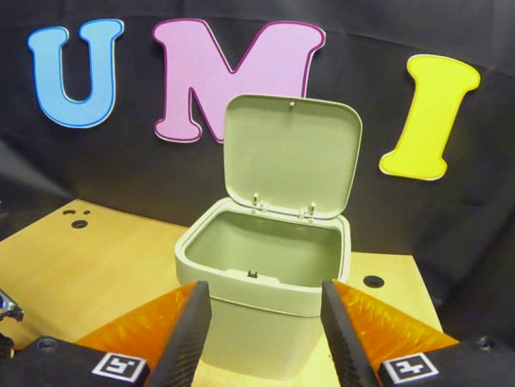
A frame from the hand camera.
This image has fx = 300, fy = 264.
The pale bin lid near column 290, row 135 less wide than 0.086 m?
A) No
B) Yes
Answer:
A
Which is farther away in this picture, the pale green garbage bin near column 264, row 246 or the pale bin lid near column 290, row 135?
A) the pale green garbage bin
B) the pale bin lid
Answer:
A
